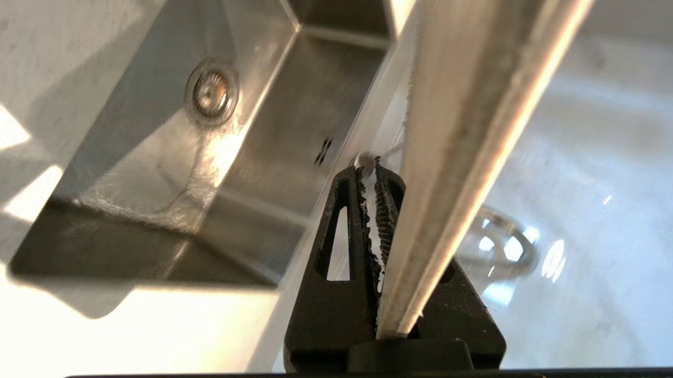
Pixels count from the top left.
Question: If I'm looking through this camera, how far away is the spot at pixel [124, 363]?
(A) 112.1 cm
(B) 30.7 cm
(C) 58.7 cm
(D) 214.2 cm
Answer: (B)

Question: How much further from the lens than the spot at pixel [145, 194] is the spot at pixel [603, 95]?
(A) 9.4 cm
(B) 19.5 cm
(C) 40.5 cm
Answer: (A)

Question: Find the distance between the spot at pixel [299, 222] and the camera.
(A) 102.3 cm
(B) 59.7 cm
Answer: (B)

